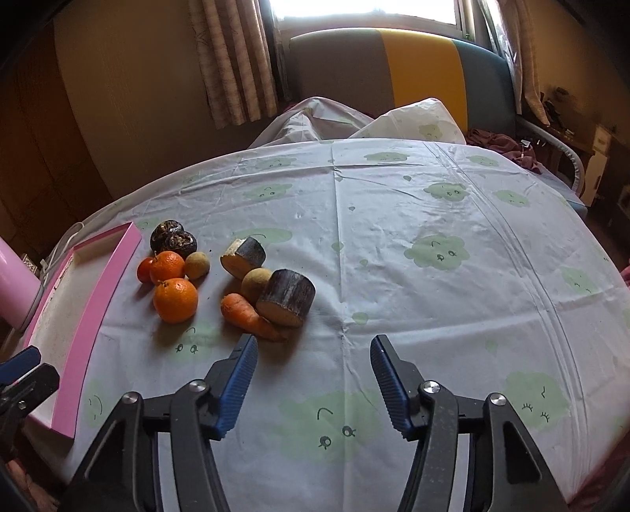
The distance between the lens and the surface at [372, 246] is 8 inches.
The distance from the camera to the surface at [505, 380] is 4 inches.
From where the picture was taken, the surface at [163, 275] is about 8 inches away.
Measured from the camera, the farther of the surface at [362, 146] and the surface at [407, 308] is the surface at [362, 146].
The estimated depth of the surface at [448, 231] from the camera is 8 inches.
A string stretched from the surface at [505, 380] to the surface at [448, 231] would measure 6 inches.
